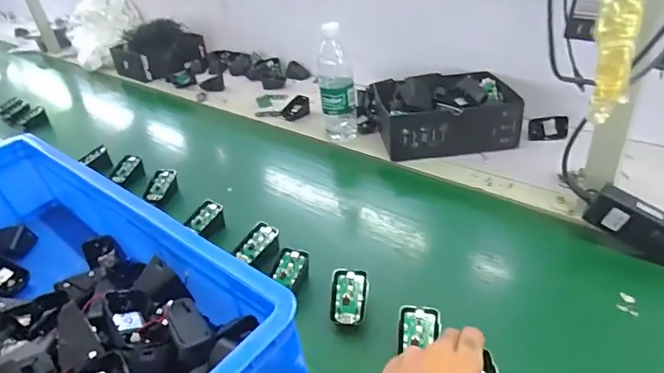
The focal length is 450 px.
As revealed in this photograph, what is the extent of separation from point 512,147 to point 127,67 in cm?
121.2

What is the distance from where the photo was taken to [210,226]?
2.345 ft

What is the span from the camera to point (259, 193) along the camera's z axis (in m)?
1.45

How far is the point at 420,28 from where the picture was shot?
3.628 feet

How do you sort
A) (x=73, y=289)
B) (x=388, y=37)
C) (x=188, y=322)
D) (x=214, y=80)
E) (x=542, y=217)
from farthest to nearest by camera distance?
(x=214, y=80) > (x=388, y=37) > (x=542, y=217) > (x=73, y=289) > (x=188, y=322)

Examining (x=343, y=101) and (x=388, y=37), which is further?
(x=388, y=37)

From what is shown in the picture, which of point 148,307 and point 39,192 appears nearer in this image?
point 148,307

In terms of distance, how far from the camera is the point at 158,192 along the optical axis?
0.80 meters

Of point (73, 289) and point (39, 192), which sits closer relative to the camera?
point (73, 289)

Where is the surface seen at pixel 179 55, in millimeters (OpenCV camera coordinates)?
(-493, -424, 1456)

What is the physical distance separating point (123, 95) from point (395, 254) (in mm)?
1327

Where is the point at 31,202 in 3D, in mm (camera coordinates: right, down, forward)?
(-512, 28, 765)

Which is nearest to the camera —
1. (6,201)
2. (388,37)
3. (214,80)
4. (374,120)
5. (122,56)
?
(6,201)

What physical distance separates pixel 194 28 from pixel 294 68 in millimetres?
591

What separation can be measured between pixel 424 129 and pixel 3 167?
2.300 ft

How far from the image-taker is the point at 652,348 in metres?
0.59

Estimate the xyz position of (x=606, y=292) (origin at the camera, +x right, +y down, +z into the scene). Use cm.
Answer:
(37.8, 14.6, 61.9)

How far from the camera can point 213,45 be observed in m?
1.66

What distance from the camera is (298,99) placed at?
104.4cm

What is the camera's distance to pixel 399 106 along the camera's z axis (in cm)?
82.8

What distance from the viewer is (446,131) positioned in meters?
0.79

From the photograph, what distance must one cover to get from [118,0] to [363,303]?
5.617 ft

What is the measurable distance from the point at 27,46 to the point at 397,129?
2.04 metres
